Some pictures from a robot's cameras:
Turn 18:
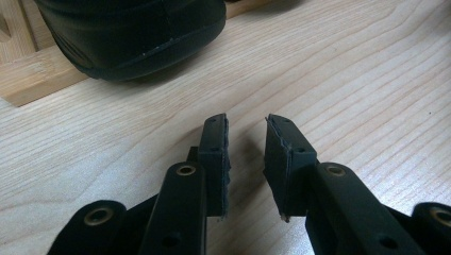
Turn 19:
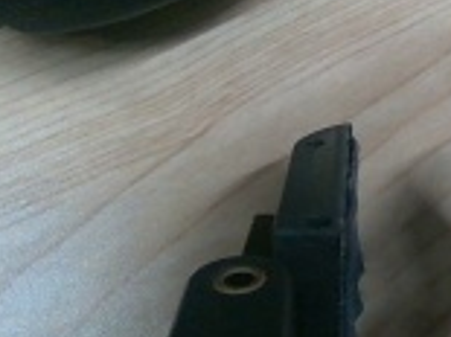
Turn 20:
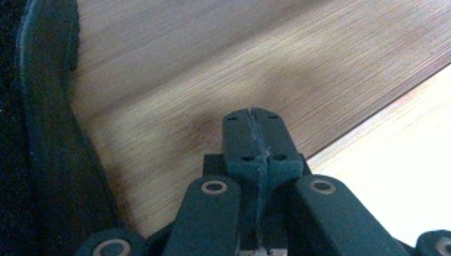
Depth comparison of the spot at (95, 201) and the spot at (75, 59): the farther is the spot at (75, 59).
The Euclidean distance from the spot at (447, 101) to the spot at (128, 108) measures 5.0 in.
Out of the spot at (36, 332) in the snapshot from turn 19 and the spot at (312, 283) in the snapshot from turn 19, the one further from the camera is the spot at (36, 332) in the snapshot from turn 19.
